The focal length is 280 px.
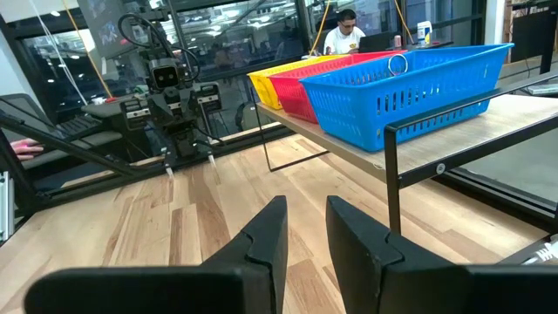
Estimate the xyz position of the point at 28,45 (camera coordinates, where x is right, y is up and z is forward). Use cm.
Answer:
(-285.7, 125.4, 311.8)

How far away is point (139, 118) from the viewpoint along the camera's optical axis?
1.725 ft

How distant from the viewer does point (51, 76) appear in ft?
10.592

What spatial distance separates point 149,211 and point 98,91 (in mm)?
3583

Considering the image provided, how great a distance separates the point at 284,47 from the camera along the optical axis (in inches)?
143.45

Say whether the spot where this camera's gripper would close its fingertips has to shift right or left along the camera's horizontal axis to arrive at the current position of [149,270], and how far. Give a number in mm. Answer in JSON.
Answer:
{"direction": "left", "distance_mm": 28}

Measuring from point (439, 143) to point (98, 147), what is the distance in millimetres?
1070

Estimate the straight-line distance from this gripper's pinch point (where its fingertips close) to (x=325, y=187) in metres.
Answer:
0.388

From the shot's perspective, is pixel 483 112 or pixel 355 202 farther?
pixel 355 202

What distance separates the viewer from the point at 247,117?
356.5 cm

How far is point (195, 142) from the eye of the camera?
75.7cm

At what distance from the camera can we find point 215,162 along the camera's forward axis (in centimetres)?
71.9

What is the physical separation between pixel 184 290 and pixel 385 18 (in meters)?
4.485

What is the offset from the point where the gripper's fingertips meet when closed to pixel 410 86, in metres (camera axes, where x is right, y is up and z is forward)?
(0.080, 0.071, 0.096)

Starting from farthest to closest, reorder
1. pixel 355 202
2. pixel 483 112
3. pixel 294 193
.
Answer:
1. pixel 294 193
2. pixel 355 202
3. pixel 483 112

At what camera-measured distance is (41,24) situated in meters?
3.112

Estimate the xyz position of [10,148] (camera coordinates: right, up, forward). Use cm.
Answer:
(-61.0, 2.3, 62.1)

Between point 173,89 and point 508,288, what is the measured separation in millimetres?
579

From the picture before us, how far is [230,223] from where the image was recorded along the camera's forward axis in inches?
17.45

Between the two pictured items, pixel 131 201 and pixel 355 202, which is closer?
pixel 355 202

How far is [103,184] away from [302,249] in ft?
1.915

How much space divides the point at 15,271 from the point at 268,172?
0.442 m

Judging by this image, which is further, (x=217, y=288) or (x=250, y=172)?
(x=250, y=172)

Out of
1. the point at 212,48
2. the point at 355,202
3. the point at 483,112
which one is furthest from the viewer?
the point at 212,48

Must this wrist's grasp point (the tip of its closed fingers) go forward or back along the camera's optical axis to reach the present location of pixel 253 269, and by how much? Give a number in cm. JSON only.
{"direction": "back", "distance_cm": 6.5}

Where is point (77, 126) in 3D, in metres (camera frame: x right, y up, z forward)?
(-0.848, 0.134, 1.141)

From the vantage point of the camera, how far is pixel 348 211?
89mm
